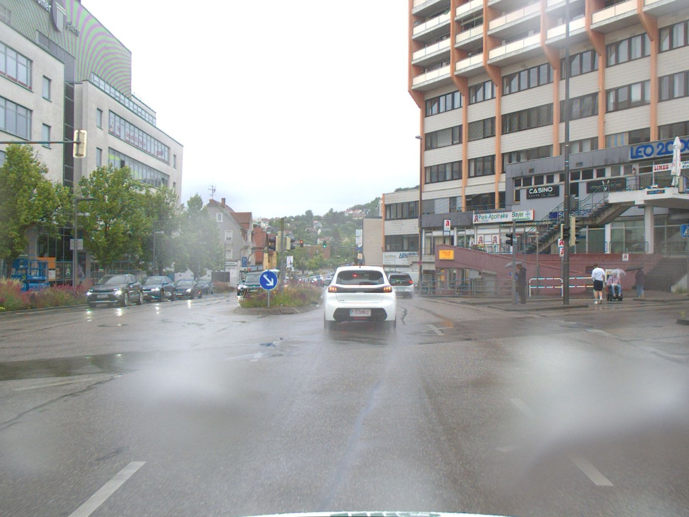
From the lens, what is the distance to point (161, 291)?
142 ft

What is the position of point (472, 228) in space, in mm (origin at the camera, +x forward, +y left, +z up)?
(66158, -12166, 2753)

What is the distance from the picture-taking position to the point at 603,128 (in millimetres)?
59506

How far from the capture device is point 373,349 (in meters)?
12.3

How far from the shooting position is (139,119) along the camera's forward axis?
7812cm

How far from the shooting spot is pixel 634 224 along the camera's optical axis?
53851mm

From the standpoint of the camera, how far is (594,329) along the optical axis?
1571cm

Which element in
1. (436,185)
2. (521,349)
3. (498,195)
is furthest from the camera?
(436,185)

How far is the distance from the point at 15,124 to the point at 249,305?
38.9m

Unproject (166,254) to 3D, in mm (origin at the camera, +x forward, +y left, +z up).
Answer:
(74211, 19009, 417)

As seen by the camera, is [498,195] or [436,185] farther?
[436,185]

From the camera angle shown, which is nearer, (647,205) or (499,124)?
(647,205)

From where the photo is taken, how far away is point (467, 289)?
45.1m

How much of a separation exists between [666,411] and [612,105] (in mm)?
57874

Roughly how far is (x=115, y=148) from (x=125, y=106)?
5.50 metres

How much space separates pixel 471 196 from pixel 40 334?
61.6 metres

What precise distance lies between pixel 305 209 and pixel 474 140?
5442 centimetres

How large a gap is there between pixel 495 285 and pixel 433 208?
105 feet

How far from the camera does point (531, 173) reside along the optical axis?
193ft

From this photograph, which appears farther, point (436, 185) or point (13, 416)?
point (436, 185)

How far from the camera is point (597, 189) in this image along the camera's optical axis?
4519cm

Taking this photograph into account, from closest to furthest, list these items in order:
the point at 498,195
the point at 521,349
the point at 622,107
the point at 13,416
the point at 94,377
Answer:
1. the point at 13,416
2. the point at 94,377
3. the point at 521,349
4. the point at 622,107
5. the point at 498,195

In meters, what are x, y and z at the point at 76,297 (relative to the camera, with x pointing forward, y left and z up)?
(36.58, 14.09, -1.95)
